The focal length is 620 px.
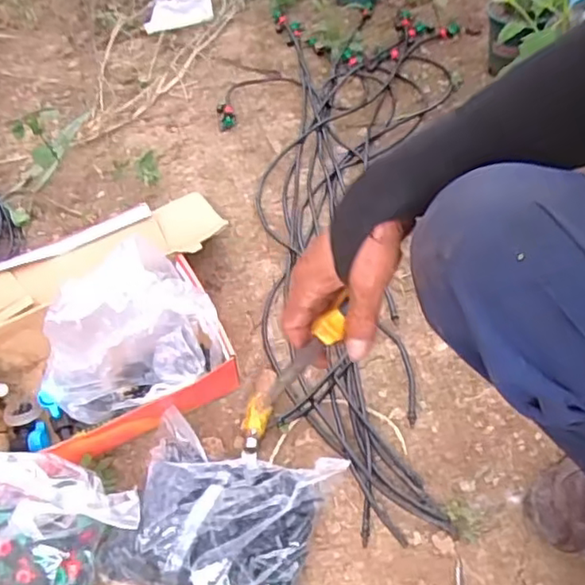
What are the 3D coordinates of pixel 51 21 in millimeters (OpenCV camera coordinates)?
(-598, -672, 1545)

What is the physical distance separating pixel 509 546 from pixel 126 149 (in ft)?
2.870

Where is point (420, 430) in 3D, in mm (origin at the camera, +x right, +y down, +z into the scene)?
(148, 159, 704)

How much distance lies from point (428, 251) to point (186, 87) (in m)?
0.986

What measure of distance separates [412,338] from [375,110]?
1.768ft

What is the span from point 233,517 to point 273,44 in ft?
3.500

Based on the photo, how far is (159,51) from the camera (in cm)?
137.6

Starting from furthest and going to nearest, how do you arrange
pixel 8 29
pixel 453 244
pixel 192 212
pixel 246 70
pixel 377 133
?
pixel 8 29, pixel 246 70, pixel 377 133, pixel 192 212, pixel 453 244

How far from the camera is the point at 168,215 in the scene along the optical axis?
0.937 meters

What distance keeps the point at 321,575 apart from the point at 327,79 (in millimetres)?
915

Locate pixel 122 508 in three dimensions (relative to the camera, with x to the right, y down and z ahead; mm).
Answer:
(-163, 208, 593)

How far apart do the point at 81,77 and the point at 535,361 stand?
4.012 ft

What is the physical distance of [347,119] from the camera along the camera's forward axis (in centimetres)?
112.4

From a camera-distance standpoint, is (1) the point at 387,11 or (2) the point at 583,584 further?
(1) the point at 387,11

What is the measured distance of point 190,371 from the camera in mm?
737

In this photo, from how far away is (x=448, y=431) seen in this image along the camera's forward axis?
2.311 ft

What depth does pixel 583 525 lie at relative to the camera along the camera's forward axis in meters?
0.578

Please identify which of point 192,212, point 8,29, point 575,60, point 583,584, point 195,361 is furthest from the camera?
point 8,29

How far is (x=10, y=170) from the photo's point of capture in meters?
1.100

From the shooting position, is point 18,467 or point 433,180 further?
point 18,467

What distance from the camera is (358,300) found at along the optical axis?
16.88 inches

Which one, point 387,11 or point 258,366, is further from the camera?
point 387,11

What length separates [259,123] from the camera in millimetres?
1146
